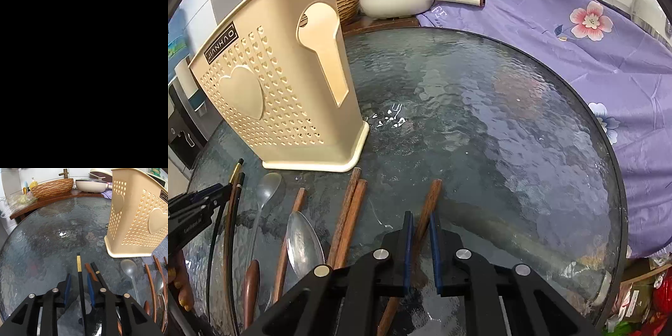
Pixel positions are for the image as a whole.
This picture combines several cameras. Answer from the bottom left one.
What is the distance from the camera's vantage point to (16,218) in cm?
45.6

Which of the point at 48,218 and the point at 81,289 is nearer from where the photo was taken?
the point at 81,289

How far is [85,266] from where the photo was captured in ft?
0.469

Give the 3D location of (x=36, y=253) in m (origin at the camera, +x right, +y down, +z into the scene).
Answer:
(-0.108, 0.003, 0.159)

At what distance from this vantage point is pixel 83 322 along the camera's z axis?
0.276 ft

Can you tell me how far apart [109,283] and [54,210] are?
0.353 meters

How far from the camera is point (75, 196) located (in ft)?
1.566

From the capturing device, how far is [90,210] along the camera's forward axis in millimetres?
288

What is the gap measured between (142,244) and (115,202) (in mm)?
91

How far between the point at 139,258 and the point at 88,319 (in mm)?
165

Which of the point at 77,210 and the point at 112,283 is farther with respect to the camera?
the point at 77,210

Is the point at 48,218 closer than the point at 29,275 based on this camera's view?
No

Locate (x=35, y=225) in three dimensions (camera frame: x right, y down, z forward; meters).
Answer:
(-0.174, -0.099, 0.235)

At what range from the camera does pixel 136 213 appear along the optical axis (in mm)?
74

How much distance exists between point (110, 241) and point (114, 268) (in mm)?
53

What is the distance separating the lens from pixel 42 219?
25.4 cm

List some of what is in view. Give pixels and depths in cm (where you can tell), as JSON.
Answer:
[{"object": "beige perforated utensil holder", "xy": [142, 219], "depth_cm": 8.0}, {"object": "wicker basin", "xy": [52, 188]}, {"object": "gold band", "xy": [79, 266]}, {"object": "round glass table", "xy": [48, 248]}, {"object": "translucent plastic spoon", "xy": [129, 267], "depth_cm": 13.6}, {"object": "white pan", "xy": [90, 184]}]

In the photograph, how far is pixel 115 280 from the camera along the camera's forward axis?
0.126 m
